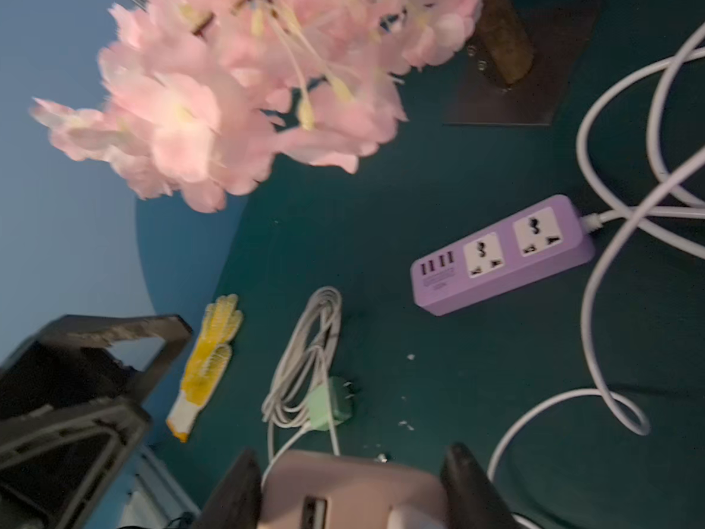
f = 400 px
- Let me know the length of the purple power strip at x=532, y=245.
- Looks like 15.9 cm.
